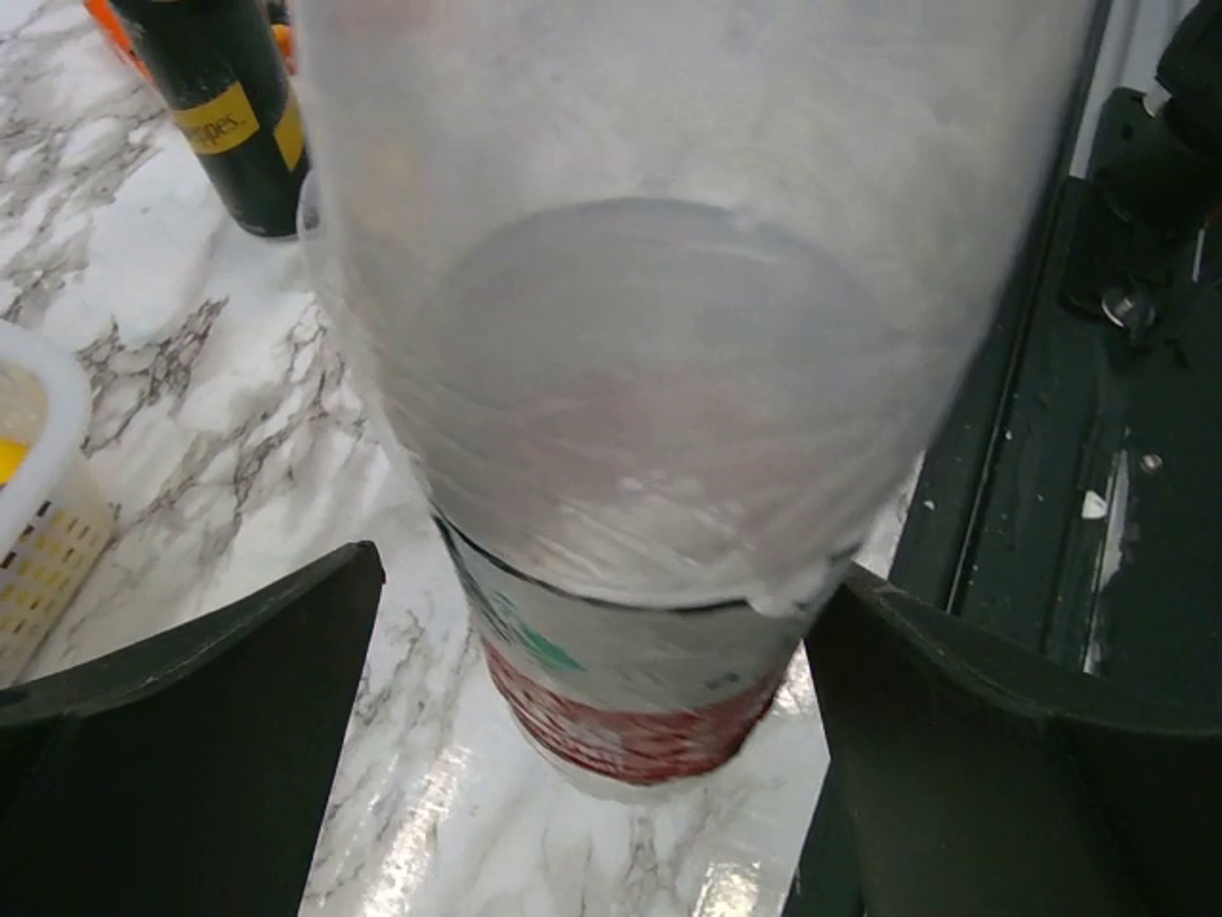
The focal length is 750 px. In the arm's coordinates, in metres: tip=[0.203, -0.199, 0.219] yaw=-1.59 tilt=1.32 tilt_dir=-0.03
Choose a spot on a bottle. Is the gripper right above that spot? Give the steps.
Bottle: pixel (210, 52)
Where the gripper would land: (581, 706)
Offset right in the image ≈ -0.161 m
Offset up in the image ≈ 0.243 m
Image right, in the arm's axes = (cos(yaw), sin(yaw)) = (cos(-1.59), sin(-1.59)) = (-0.019, -1.000)
Image up, in the arm's axes = (-sin(yaw), cos(yaw)) = (1.000, -0.019)
Move = offset right × image right + offset up × image up = -0.161 × (-0.019, -1.000) + 0.243 × (1.000, -0.019) = (0.246, 0.156) m
Goal = tip + move = (0.203, -0.199) + (0.246, 0.156) = (0.449, -0.043) m
Length of the move = √(0.246² + 0.156²) = 0.291 m
Lined up (within 0.02 m)? 0.291 ≥ 0.02, so no
